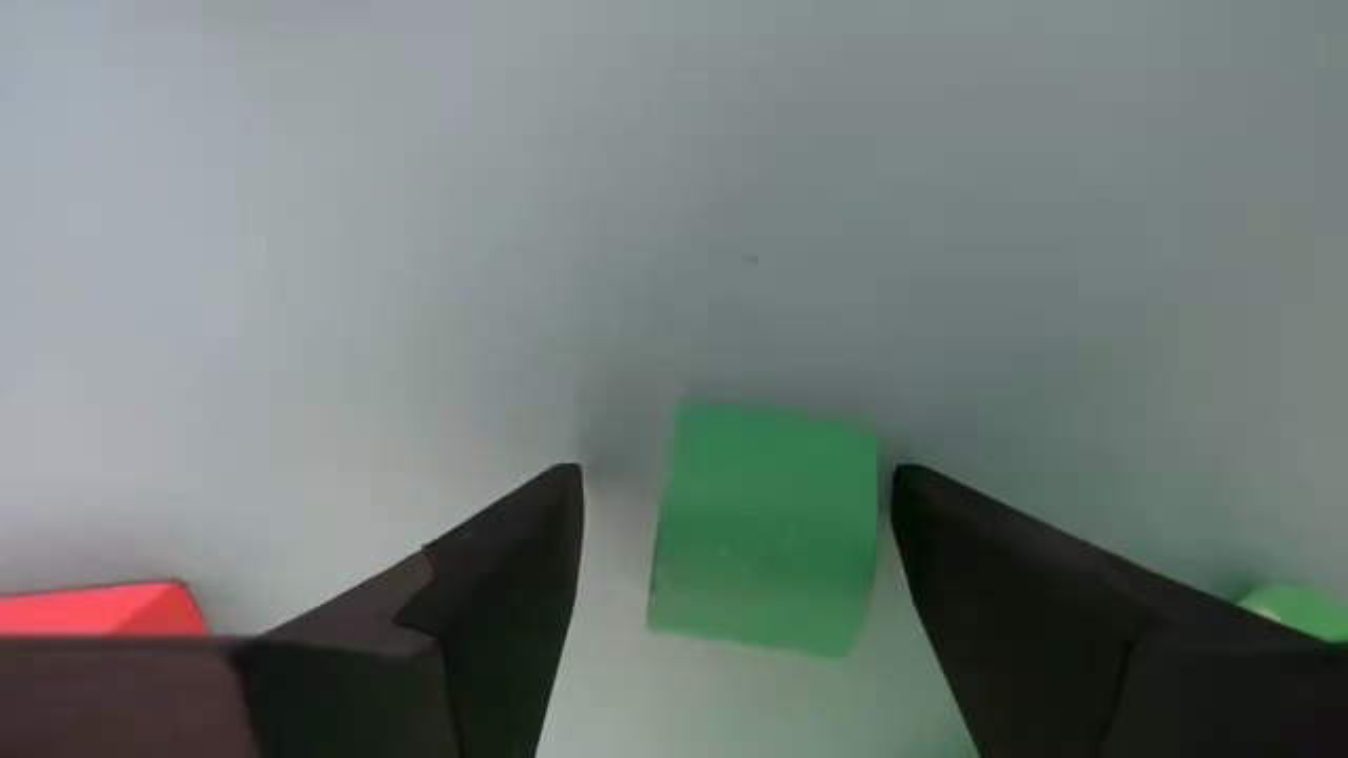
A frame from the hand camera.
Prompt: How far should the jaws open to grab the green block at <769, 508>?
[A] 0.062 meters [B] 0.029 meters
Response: [B] 0.029 meters

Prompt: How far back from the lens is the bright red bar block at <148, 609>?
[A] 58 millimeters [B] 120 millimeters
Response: [B] 120 millimeters

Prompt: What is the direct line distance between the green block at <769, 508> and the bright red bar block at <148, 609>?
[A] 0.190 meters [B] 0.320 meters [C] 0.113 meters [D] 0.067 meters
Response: [C] 0.113 meters

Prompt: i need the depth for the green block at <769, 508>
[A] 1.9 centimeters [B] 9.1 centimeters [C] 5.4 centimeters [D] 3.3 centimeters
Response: [B] 9.1 centimeters

